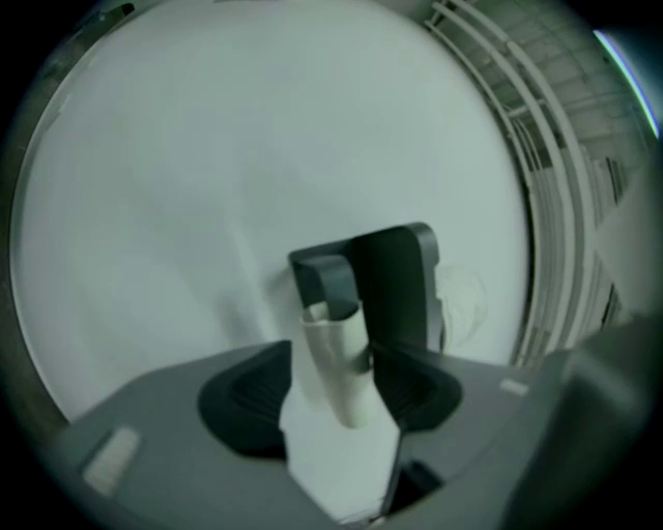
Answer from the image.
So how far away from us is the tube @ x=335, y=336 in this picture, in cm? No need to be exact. approximately 8 centimeters
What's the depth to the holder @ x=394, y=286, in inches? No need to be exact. approximately 5 inches
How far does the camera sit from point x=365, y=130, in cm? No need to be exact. approximately 19 centimeters
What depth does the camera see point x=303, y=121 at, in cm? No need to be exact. approximately 16 centimeters
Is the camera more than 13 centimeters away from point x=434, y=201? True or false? true
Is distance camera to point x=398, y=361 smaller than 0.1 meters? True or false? true
